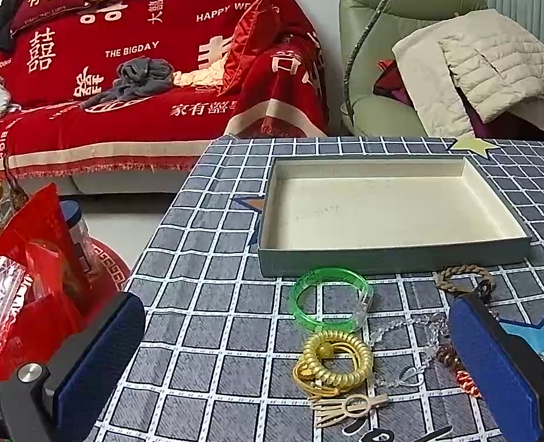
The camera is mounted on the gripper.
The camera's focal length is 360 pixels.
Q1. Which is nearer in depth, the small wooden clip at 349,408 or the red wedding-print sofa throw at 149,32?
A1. the small wooden clip

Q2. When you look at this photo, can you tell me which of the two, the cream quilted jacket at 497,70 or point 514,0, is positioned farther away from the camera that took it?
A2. point 514,0

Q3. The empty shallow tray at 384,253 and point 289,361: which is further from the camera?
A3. the empty shallow tray at 384,253

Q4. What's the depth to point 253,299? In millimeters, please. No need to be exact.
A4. 338 millimetres

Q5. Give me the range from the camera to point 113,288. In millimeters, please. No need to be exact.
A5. 647 millimetres

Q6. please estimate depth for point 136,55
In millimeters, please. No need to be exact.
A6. 1603 millimetres

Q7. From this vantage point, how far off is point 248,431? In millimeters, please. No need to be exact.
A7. 227 millimetres

